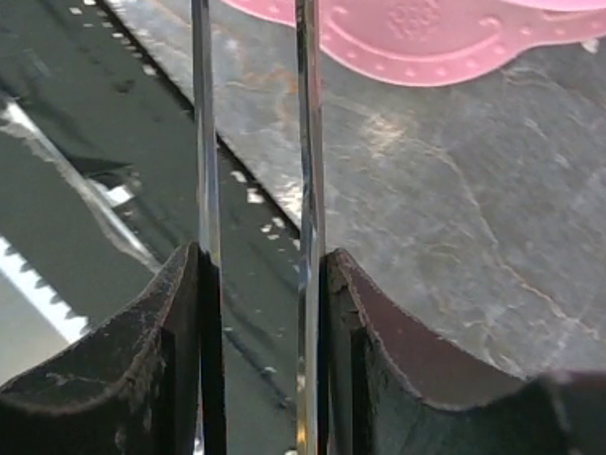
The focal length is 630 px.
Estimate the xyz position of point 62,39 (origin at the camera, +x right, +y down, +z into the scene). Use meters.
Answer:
(-0.109, -0.085, 0.273)

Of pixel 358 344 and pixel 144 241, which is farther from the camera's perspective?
pixel 144 241

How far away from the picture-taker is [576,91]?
0.899 ft

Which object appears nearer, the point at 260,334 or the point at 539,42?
the point at 539,42

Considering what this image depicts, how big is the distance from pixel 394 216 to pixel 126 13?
0.503 feet

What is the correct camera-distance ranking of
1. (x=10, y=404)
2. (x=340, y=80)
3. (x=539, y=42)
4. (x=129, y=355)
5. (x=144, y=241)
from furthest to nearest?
(x=144, y=241), (x=340, y=80), (x=539, y=42), (x=129, y=355), (x=10, y=404)

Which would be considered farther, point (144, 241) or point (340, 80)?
point (144, 241)

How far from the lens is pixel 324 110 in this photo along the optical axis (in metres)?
0.281

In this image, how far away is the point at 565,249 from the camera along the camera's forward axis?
0.297 metres

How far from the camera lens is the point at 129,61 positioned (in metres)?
0.276

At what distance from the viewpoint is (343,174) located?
11.41 inches

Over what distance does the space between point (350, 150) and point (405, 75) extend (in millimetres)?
46

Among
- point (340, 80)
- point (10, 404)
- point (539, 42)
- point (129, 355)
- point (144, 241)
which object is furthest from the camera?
point (144, 241)

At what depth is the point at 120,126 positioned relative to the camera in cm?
28.5

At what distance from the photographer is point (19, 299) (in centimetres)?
31.4

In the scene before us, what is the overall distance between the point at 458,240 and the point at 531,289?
0.142ft

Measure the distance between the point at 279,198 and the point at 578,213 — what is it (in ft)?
0.450

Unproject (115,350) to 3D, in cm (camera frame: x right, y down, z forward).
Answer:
(-2.6, 1.7, 8.7)

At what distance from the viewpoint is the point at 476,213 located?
0.293 m

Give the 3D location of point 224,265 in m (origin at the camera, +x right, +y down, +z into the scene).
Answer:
(-0.039, 0.018, 0.304)

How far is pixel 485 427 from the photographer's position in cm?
4.5

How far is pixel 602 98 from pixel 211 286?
0.703ft

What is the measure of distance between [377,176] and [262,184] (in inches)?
2.10
